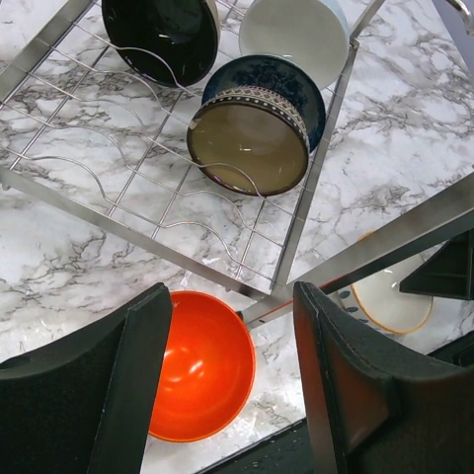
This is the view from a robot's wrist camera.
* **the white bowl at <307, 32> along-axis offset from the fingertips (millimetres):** 341
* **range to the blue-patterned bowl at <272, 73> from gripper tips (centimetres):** 25
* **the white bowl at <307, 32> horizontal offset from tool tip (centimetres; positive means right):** 7
